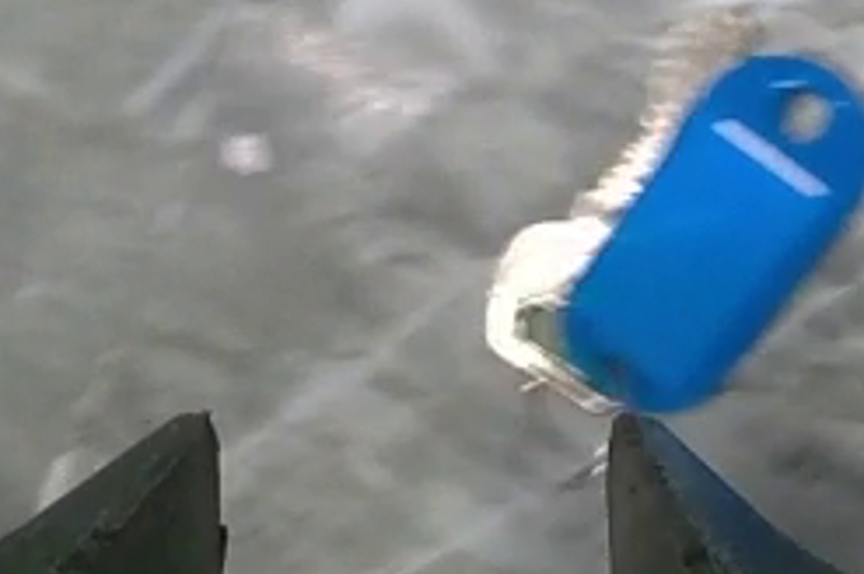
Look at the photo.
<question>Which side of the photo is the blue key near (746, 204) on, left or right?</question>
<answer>right</answer>
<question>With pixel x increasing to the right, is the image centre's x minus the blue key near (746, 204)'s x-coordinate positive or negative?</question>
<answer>negative</answer>
